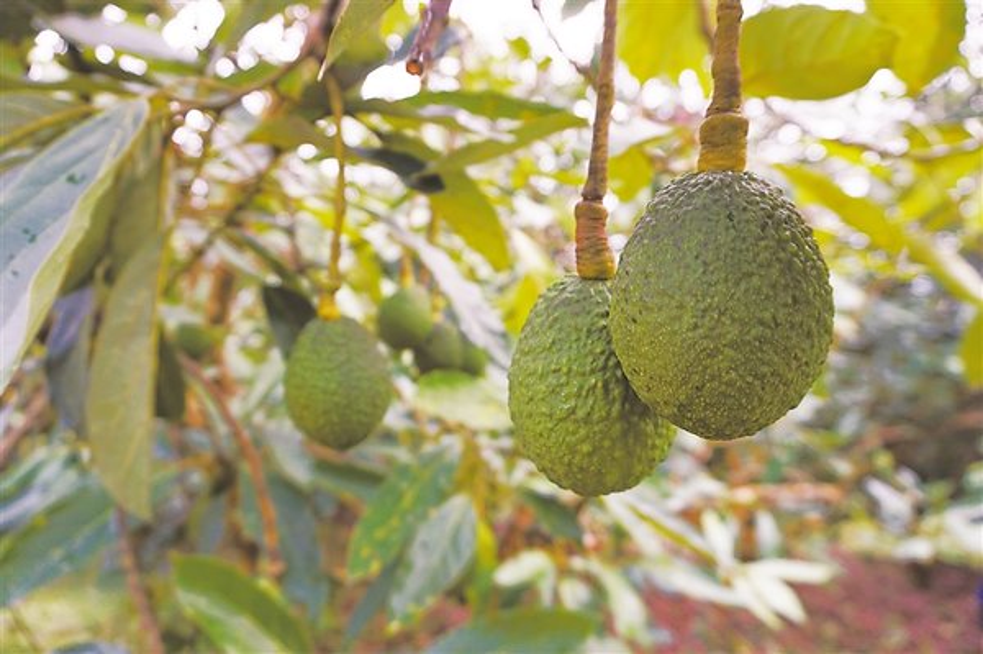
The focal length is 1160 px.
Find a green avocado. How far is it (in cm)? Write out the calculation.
Pixel: (723, 305)
Edge pixels: (720, 171), (723, 436)
Apparent size = sqrt((723 - 720)^2 + (436 - 171)^2) = 265 px
Physical size ≈ 9.0 cm
Distance = focal length * physical size / apparent size = 1160 * 9.0 / 265 = 39.4 cm
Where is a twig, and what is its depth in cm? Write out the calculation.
Pixel: (249, 464)
Edge pixels: (182, 354), (282, 571)
Apparent size = sqrt((282 - 182)^2 + (571 - 354)^2) = 239 px
Physical size ≈ 14.7 cm
Distance = focal length * physical size / apparent size = 1160 * 14.7 / 239 = 71.3 cm
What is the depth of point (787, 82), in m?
0.56
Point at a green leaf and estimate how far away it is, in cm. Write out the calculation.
Pixel: (125, 382)
Edge pixels: (118, 500), (148, 238)
Apparent size = sqrt((148 - 118)^2 + (500 - 238)^2) = 264 px
Physical size ≈ 12.5 cm
Distance = focal length * physical size / apparent size = 1160 * 12.5 / 264 = 54.9 cm
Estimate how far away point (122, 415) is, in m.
0.55
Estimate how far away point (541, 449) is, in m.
0.43
